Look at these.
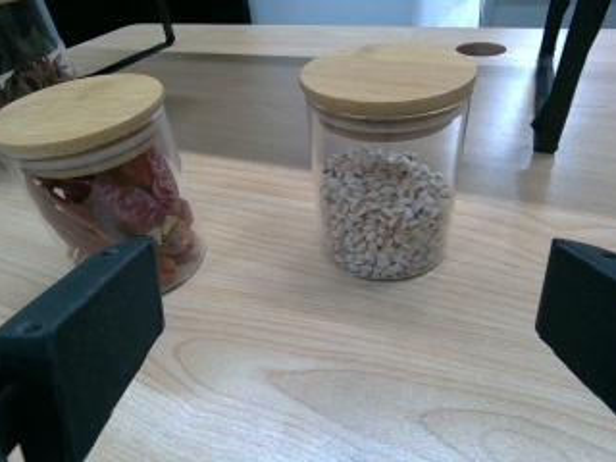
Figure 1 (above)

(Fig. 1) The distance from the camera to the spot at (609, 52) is 42.4 cm.
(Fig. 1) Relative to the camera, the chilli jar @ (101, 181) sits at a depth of 16.7 cm.
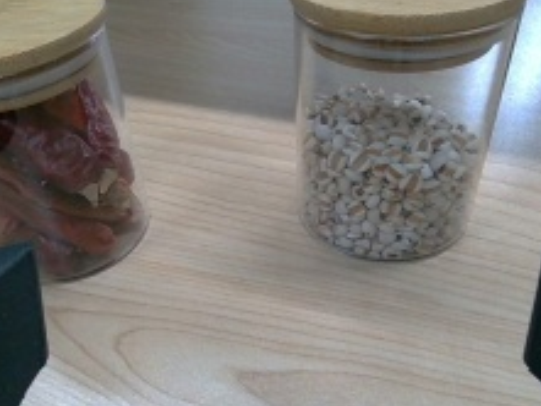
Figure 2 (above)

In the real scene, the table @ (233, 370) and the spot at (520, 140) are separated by 18.1 cm, point to point.
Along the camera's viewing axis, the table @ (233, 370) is 16.4 cm out.
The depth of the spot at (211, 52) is 35.9 cm.
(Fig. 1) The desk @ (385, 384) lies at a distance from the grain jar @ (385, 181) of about 7.9 cm.
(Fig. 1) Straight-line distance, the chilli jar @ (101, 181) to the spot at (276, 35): 47.7 cm.
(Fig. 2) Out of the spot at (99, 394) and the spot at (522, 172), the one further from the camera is the spot at (522, 172).
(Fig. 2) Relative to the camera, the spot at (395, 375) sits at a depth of 16.2 cm.
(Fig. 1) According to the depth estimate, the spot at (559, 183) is 25.6 cm from the camera.
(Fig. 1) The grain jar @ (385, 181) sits 16.9 cm from the camera.
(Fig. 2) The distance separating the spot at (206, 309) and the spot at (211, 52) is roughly 22.3 cm.
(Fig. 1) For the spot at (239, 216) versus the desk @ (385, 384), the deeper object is the spot at (239, 216).
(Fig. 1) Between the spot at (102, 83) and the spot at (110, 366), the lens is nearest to the spot at (110, 366).
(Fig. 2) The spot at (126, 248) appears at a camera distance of 20.5 cm.
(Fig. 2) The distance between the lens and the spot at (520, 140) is 26.1 cm.
